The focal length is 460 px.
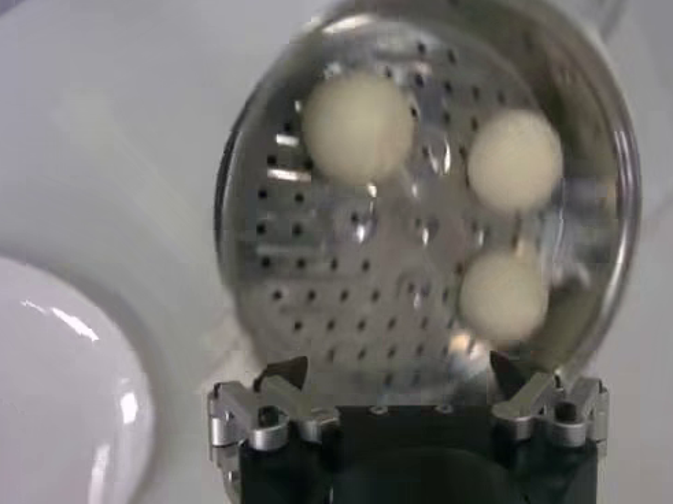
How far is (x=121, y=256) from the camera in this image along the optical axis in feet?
1.42

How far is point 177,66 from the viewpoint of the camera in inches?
16.54

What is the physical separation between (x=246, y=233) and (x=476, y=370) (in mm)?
212

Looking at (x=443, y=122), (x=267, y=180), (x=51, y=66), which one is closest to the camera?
(x=267, y=180)

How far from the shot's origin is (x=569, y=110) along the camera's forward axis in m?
0.33

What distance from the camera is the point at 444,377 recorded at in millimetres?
362

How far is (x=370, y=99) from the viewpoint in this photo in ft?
0.89

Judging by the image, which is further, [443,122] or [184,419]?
[184,419]

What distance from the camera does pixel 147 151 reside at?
0.42m

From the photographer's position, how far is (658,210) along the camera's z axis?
57.5cm

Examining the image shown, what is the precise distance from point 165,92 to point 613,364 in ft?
1.98

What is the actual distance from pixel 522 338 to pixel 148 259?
33.8cm

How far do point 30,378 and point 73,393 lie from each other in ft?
0.12

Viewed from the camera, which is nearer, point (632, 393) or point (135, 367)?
point (135, 367)

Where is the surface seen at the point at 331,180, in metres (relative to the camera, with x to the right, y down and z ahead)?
(-0.003, -0.049, 0.314)

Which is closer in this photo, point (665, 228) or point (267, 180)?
point (267, 180)

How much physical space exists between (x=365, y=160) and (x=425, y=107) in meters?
0.09

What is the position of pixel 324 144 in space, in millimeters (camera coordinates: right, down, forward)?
(-7, -66, 282)

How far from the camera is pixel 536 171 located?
12.39 inches

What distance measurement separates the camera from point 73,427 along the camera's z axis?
1.435 feet

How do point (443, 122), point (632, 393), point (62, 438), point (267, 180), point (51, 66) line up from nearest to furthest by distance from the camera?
point (267, 180) → point (443, 122) → point (51, 66) → point (62, 438) → point (632, 393)

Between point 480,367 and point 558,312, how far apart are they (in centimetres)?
7.6

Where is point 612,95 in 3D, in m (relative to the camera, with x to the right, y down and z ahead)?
(0.188, -0.107, 0.292)
